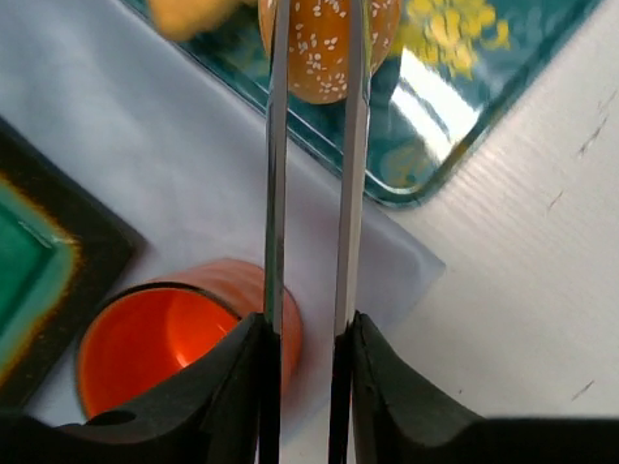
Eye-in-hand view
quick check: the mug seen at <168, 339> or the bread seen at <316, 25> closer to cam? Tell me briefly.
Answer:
Closer: the bread
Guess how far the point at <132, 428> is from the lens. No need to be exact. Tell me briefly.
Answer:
Around 7 cm.
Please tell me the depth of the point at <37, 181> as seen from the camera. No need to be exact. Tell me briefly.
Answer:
Approximately 29 cm.
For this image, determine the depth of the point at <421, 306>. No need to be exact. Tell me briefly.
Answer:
27 cm from the camera.
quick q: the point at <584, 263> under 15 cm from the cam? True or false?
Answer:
false
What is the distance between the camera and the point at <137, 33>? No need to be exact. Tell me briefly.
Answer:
Around 28 cm.
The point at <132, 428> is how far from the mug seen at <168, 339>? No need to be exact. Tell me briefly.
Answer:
About 24 cm apart.
